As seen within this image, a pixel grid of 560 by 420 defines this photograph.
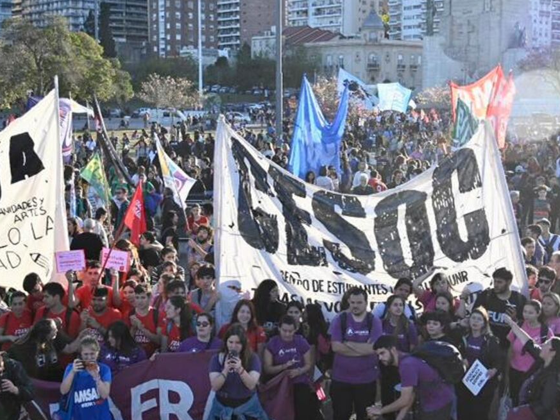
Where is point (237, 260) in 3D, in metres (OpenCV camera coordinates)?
(-0.44, 0.52, 9.31)

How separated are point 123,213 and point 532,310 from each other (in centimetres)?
1097

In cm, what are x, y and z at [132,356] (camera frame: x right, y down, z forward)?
(-138, 138, 836)

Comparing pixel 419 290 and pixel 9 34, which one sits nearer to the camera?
pixel 419 290

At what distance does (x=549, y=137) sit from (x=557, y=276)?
37.5 metres

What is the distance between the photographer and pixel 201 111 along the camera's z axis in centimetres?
7520

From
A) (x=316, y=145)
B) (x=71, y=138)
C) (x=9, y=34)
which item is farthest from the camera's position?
(x=9, y=34)

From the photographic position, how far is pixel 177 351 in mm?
8410

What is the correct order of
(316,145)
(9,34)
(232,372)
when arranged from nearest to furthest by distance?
1. (232,372)
2. (316,145)
3. (9,34)

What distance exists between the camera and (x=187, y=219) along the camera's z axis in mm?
16148

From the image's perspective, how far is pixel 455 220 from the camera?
9.85 meters

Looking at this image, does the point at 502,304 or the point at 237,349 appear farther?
the point at 502,304

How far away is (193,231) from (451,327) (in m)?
7.38

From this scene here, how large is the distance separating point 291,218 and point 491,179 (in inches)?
88.1

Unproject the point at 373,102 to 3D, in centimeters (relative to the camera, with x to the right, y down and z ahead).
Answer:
(372, -424, 3563)

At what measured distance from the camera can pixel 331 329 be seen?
8.35m

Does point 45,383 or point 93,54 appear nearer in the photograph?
point 45,383

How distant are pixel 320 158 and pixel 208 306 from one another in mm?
9017

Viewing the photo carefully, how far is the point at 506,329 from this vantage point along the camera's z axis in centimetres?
901

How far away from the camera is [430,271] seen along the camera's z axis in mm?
9700

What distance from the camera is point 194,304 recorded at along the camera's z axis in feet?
30.8

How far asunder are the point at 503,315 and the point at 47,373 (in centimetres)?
451

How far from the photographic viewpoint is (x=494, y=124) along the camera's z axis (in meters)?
18.7
